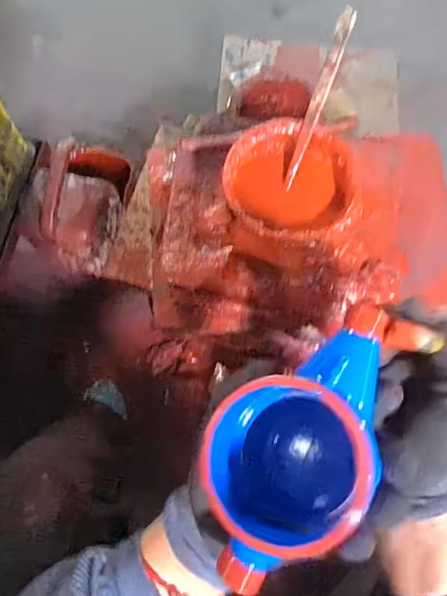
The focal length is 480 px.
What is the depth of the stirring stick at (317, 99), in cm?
51.6
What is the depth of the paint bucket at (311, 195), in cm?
53.1
